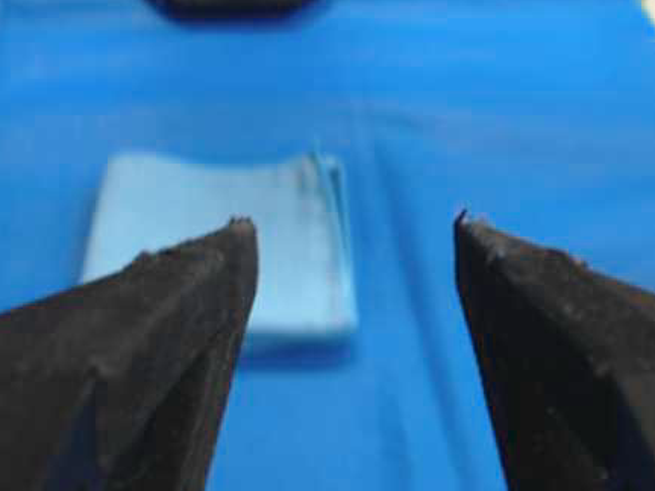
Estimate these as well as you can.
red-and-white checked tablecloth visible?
nope

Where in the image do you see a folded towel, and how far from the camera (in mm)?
column 278, row 246, 538 millimeters

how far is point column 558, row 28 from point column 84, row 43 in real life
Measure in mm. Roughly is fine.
363 millimeters

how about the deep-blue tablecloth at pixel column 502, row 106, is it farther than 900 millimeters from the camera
nope

